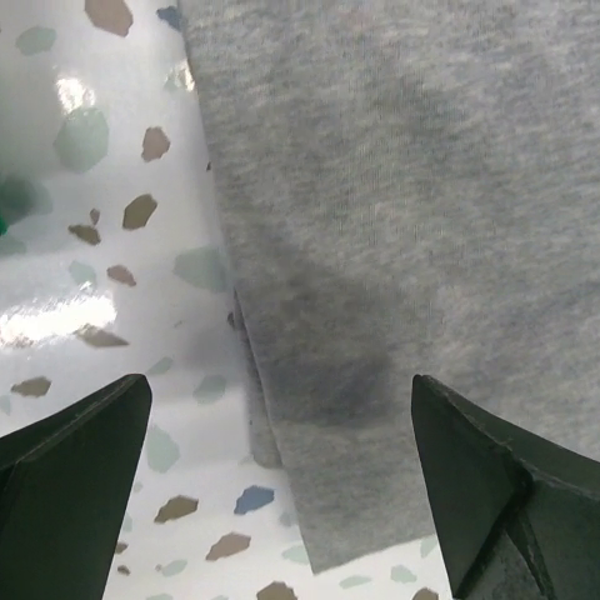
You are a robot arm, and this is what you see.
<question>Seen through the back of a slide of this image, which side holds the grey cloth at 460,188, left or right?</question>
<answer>Left</answer>
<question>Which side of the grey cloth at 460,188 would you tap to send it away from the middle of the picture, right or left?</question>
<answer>Left</answer>
